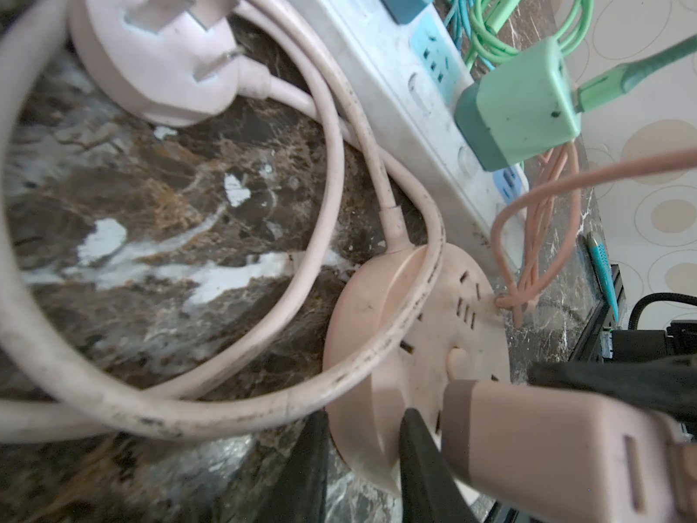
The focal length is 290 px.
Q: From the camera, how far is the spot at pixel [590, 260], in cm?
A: 42.8 cm from the camera.
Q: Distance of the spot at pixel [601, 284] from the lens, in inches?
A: It's 17.1 in away.
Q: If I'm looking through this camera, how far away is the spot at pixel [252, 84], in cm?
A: It's about 10.1 cm away.
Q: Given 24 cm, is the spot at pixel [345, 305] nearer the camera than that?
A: yes
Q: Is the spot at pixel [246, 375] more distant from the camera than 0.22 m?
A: no
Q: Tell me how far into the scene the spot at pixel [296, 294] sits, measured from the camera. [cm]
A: The depth is 10.1 cm.
